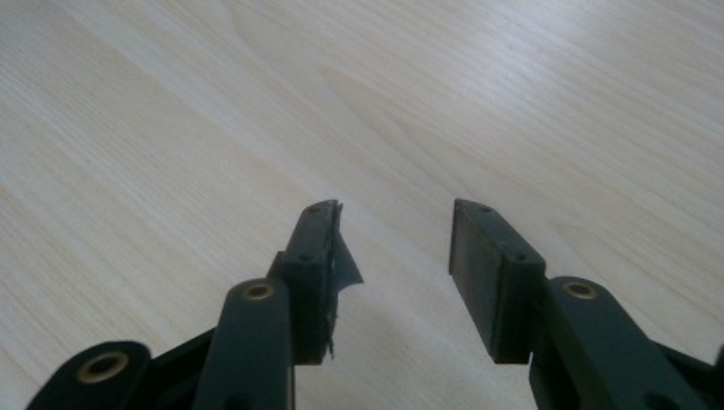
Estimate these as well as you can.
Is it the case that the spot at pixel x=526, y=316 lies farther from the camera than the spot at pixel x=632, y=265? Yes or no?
no
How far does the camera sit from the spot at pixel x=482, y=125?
20.2 cm
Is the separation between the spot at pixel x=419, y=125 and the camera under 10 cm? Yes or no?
no
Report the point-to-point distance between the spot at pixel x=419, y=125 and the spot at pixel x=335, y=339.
11.5 cm
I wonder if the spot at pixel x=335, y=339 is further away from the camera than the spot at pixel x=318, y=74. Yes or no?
no
